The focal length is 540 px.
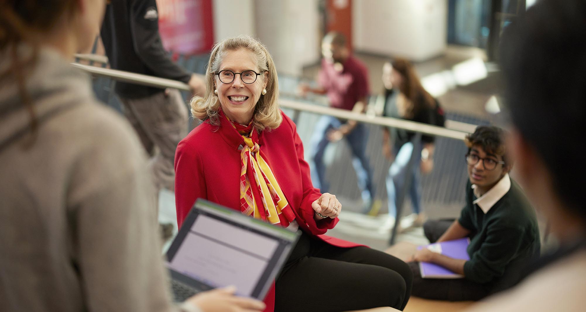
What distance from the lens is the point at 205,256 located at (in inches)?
54.6

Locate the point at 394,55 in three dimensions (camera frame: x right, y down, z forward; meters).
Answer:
(2.41, -2.40, 12.86)

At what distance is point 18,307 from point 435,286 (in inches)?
77.6

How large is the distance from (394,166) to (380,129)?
2.11m

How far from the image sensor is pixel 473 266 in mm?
2383

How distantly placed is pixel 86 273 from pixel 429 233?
2.30 meters

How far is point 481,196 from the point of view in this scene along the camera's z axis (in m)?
2.45

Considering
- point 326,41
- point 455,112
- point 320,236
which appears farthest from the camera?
point 455,112

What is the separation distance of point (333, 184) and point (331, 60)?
1686 mm

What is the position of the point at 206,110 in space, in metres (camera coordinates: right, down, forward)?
(-0.37, -0.19, 2.31)

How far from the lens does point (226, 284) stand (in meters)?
1.32

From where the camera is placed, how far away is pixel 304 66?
39.7ft

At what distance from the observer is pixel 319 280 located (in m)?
2.09

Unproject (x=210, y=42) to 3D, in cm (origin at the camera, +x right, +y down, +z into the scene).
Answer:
(-157, -218, 1036)

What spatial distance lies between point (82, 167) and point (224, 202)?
1.32m

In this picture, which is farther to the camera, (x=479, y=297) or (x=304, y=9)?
(x=304, y=9)

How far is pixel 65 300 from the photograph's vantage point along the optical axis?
0.90 meters

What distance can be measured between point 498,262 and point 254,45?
1.42m

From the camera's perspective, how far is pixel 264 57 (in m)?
2.41

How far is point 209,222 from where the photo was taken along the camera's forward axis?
143cm

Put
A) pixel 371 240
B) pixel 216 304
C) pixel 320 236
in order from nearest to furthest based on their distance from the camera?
pixel 216 304 → pixel 320 236 → pixel 371 240
